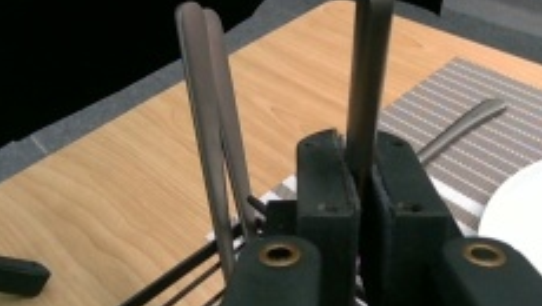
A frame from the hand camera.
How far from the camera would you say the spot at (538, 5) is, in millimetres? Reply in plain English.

The camera is 1731 millimetres from the spot at (538, 5).

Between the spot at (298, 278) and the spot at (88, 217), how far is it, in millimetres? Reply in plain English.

Estimated: 352 millimetres.

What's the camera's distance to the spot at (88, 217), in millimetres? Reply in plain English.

389 millimetres.

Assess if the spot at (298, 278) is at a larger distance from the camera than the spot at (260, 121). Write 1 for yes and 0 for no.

0

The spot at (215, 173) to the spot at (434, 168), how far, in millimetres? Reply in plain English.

About 246 millimetres apart.

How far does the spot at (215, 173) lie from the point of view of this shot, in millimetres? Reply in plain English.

Close to 179 millimetres.

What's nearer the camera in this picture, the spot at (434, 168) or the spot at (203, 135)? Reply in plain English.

Going with the spot at (203, 135).

